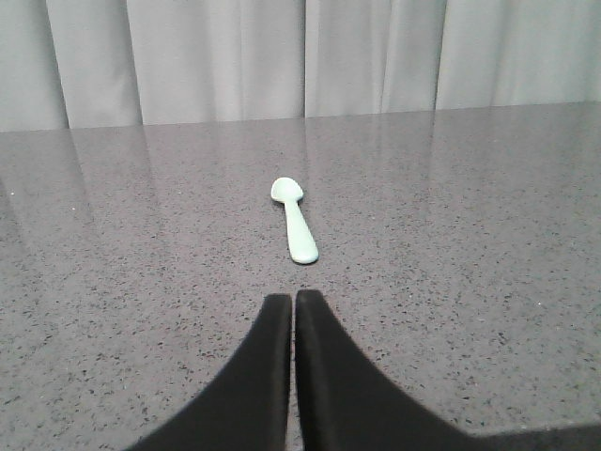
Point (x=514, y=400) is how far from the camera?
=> 237 millimetres.
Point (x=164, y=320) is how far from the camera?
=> 304 millimetres.
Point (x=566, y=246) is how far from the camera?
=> 373 millimetres.
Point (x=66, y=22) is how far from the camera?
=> 711 millimetres.
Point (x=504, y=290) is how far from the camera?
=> 322 millimetres.
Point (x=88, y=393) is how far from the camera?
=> 251 millimetres.
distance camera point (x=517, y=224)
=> 411 millimetres.
